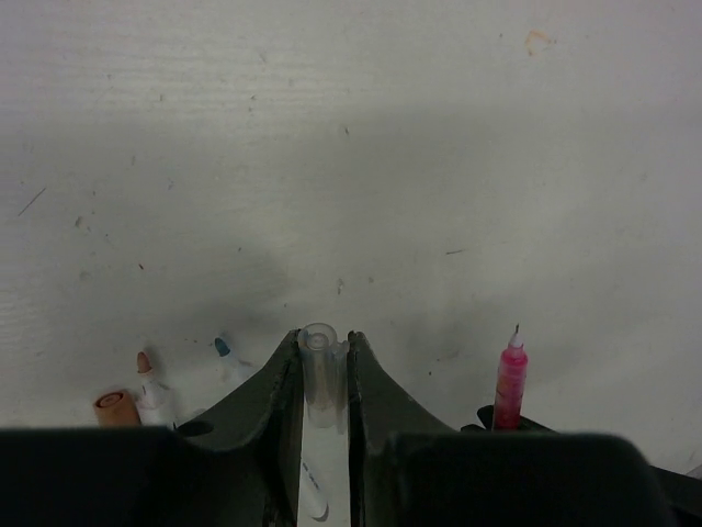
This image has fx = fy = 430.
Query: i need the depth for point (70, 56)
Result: about 5.0 inches
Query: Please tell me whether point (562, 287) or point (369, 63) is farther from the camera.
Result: point (562, 287)
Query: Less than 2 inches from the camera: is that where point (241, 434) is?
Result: no
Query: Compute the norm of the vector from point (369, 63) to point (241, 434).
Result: about 5.9 inches
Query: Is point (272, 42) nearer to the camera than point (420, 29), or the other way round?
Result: point (272, 42)
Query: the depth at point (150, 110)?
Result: about 5.6 inches
